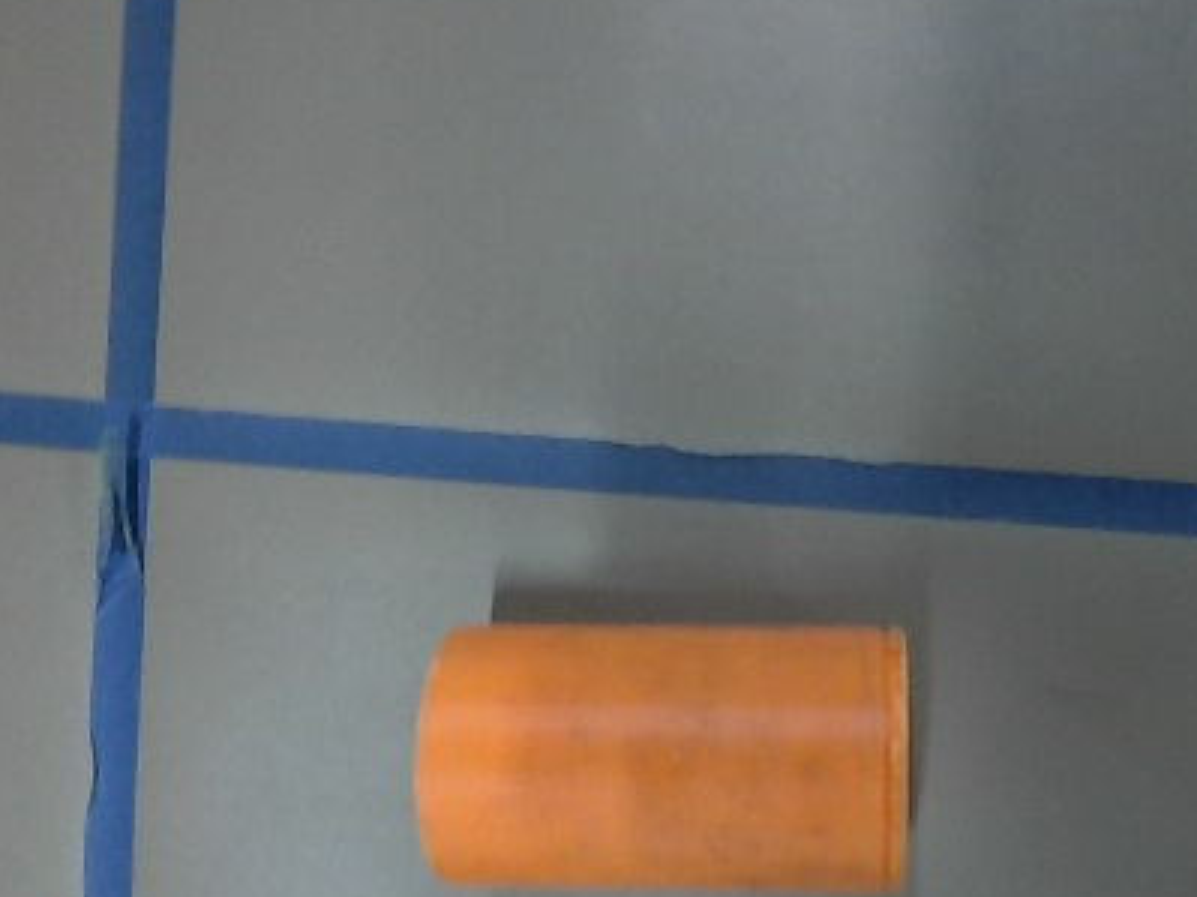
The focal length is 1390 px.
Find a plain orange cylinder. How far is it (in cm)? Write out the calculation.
Pixel: (586, 754)
Opposite edges: (418, 755), (907, 759)
Size in the image = √((907 - 418)² + (759 - 755)²) = 489 px
Actual size ≈ 8.2 cm
Depth = focal length · actual size / size in the image = 1390 · 8.2 / 489 = 23.3 cm
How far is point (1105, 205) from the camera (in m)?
0.259
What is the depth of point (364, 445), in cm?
27.0
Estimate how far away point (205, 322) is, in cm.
27.0
